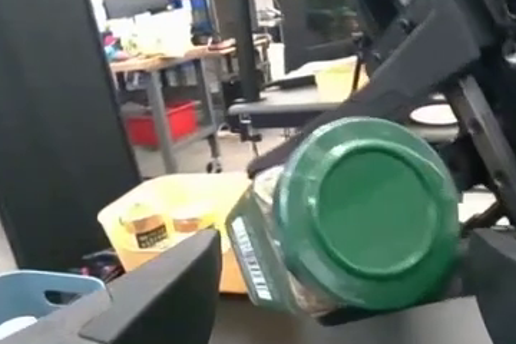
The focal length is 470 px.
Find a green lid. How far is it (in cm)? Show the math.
Location: (366, 192)
Edges: (366, 118), (366, 308)
Span in the image = 308 - 118 = 190 px
Actual span: about 4.5 cm
Distance from the camera = focal length * actual span / span in the image = 470 * 4.5 / 190 = 11.1 cm
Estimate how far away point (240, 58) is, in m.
1.263
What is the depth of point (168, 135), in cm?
345.6
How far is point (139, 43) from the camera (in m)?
3.401
